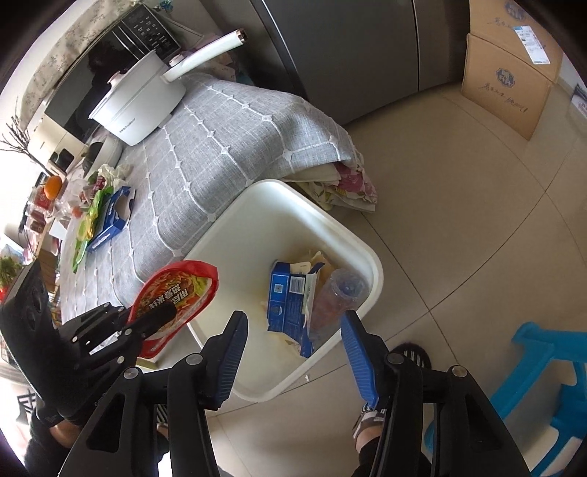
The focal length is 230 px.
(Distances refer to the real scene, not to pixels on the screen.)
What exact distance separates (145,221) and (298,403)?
47.3cm

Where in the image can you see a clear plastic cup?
(341,294)

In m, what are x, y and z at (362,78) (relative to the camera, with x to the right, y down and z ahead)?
(0.175, -0.465, 0.428)

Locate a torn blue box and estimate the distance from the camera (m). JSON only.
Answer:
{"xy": [113, 217], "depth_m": 0.304}

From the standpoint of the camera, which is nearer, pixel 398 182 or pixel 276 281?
pixel 276 281

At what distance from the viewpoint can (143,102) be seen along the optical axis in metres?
0.32

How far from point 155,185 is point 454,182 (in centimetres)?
65.9

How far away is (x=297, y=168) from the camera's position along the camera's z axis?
30.6cm

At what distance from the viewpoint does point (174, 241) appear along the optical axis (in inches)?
10.69

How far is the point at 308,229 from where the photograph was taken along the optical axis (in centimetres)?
34.9

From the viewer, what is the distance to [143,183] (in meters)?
0.34

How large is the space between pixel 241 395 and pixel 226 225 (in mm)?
222

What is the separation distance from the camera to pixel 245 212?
31.5 cm

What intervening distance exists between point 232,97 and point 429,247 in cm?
49.6

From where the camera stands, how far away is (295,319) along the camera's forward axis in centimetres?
33.6

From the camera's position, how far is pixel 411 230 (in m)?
0.46

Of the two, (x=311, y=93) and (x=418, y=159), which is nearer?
(x=311, y=93)

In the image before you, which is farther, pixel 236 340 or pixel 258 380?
pixel 258 380

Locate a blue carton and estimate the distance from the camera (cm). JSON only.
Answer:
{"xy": [288, 297], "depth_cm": 33.5}

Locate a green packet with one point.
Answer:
(89,223)

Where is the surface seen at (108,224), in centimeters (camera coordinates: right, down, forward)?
(-34.3, -6.3, 30.7)

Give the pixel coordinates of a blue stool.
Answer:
(543,367)
